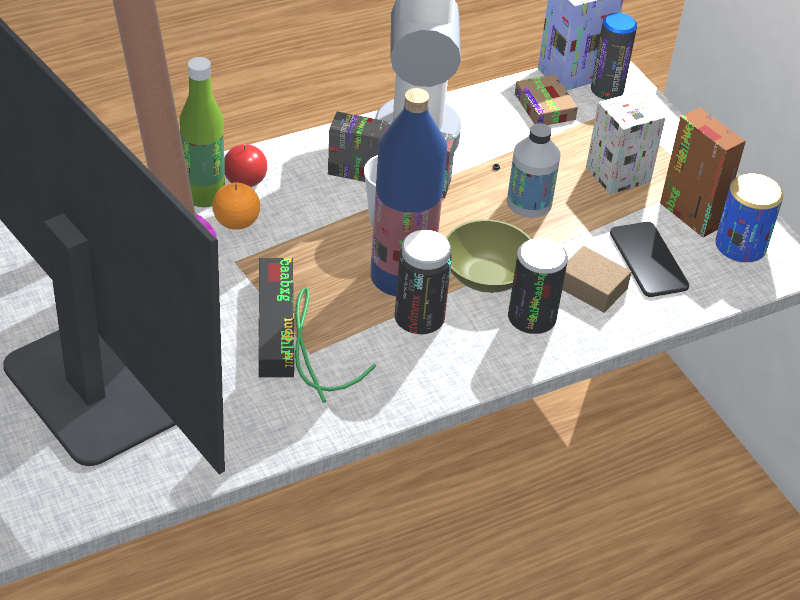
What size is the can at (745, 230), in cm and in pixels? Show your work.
Physical size ≈ 12.5 cm
Edges: (737, 261), (761, 175)
Apparent size = √((761 − 737)² + (261 − 175)²) = 89 px
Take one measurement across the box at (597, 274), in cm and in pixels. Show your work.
Physical size ≈ 6.9 cm
Edges: (583, 301), (606, 258)
Apparent size = √((606 − 583)² + (301 − 258)²) = 49 px
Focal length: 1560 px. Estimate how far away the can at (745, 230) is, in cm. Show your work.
Depth = focal length × physical size / apparent size = 1560 × 12.5 / 89 = 219.1 cm
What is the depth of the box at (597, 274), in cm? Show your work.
Depth = focal length × physical size / apparent size = 1560 × 6.9 / 49 = 219.7 cm
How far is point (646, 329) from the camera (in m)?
2.116
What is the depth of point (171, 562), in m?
2.570
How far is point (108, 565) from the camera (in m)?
2.559
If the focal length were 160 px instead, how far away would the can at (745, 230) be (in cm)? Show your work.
Depth = focal length × physical size / apparent size = 160 × 12.5 / 89 = 22.5 cm
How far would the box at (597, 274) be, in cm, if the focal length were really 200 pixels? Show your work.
Depth = focal length × physical size / apparent size = 200 × 6.9 / 49 = 28.2 cm
